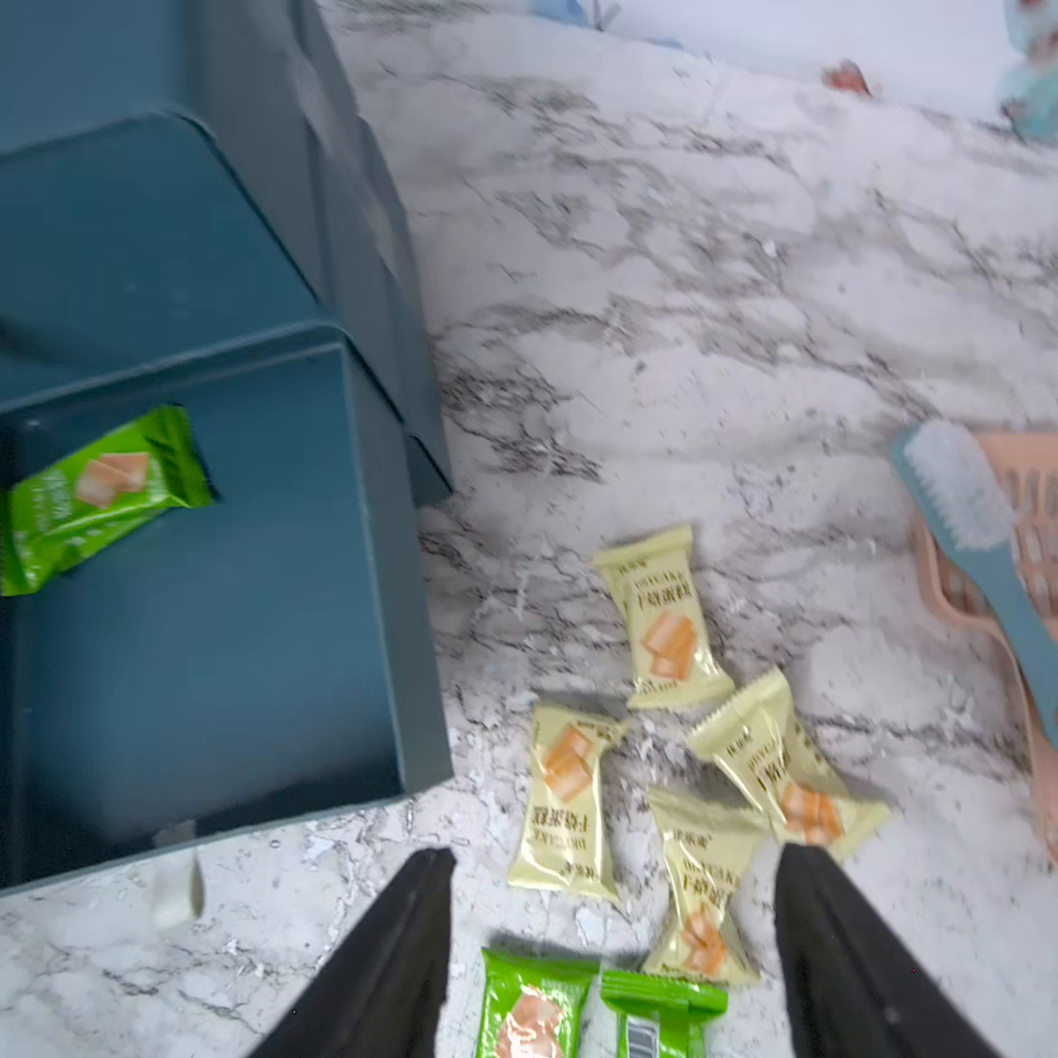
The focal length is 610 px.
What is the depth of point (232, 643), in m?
0.26
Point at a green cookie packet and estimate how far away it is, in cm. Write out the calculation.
Location: (537, 990)
Endpoints: (482, 1020), (579, 1028)
Size in the image = √((579 - 482)² + (1028 - 1020)²) = 97 px
Real size ≈ 4.2 cm
Depth = focal length × real size / size in the image = 610 × 4.2 / 97 = 26.4 cm
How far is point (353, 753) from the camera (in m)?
0.24
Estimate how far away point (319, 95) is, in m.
0.26
